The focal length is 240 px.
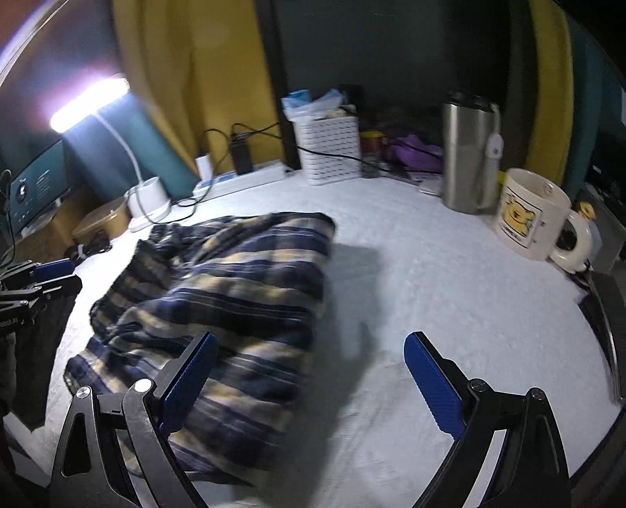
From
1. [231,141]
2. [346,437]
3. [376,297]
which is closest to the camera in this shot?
[346,437]

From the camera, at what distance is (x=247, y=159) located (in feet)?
1.405

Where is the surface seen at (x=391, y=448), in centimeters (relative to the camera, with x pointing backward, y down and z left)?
(-11.1, 11.1, -5.1)

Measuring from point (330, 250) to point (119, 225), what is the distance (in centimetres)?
48.2

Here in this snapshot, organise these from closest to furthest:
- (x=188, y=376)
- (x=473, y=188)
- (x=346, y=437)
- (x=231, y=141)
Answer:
(x=188, y=376) < (x=346, y=437) < (x=473, y=188) < (x=231, y=141)

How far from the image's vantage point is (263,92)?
35.5 cm

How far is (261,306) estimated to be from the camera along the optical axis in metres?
0.160

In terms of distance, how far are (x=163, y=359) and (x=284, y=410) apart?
9.4 cm

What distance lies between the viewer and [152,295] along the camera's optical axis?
0.211 m

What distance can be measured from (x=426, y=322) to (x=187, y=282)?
191 millimetres

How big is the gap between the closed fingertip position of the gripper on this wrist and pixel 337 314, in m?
0.075

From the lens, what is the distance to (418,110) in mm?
406

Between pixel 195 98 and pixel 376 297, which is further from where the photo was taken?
pixel 195 98

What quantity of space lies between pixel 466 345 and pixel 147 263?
0.307 meters

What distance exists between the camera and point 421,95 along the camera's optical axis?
1.251 ft

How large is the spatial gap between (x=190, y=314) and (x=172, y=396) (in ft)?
0.332

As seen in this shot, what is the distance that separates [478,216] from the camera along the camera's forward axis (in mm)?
270

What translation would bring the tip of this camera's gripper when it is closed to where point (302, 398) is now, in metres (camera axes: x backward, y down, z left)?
(-0.019, 0.052, 0.006)

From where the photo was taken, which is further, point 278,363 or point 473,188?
point 473,188

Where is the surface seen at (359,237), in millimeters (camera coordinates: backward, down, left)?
(-281, -39, -59)

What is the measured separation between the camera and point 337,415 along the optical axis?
0.445ft

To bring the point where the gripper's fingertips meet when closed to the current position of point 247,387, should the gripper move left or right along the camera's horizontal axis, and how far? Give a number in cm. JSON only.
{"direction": "left", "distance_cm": 3.9}

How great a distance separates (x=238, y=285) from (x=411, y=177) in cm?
34.6

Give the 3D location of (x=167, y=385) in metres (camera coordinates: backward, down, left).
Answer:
(-0.065, 0.039, 0.048)

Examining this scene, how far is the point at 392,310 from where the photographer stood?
0.193 meters

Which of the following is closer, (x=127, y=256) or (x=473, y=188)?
(x=473, y=188)

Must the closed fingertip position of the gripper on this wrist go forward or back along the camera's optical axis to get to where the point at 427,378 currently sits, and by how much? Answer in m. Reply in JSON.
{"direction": "back", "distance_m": 0.048}
